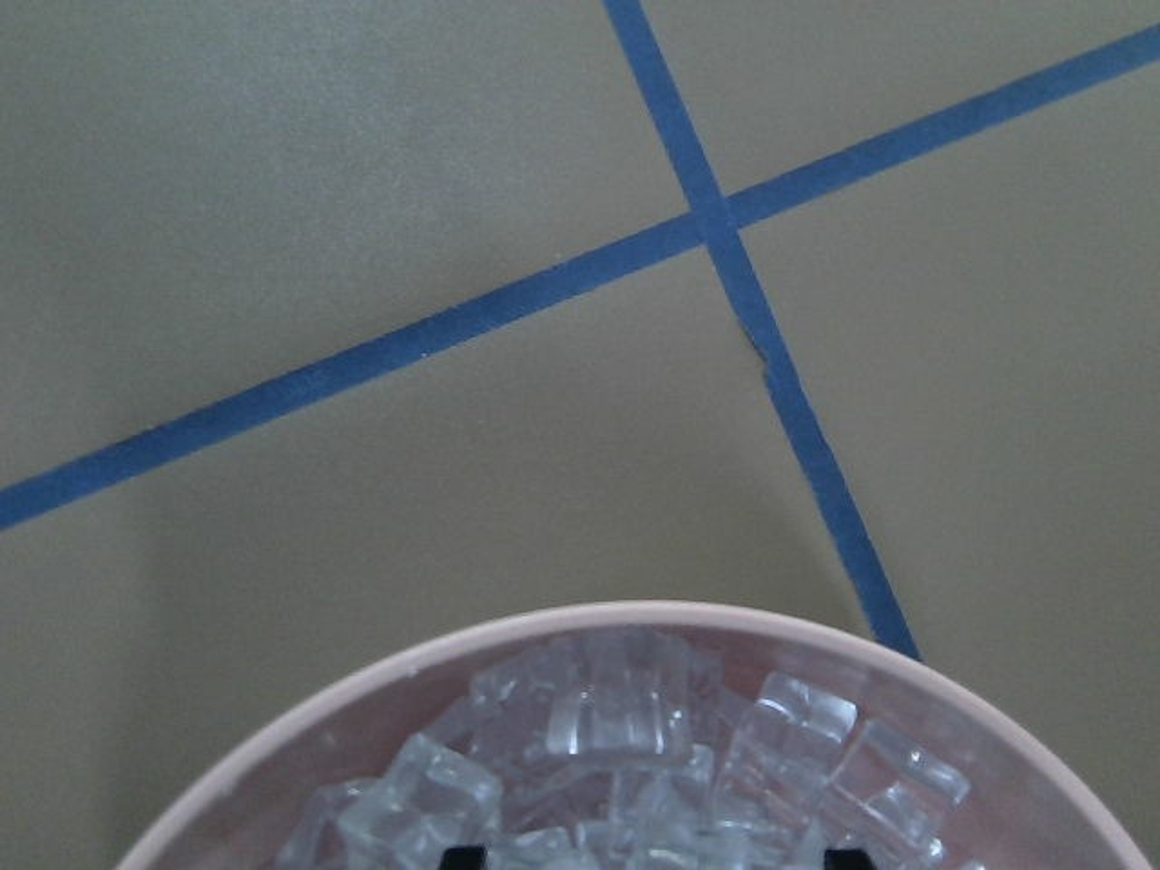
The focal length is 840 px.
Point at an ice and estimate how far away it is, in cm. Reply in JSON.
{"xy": [892, 796], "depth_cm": 17.5}
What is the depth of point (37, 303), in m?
0.22
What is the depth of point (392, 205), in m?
0.23
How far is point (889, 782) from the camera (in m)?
0.17
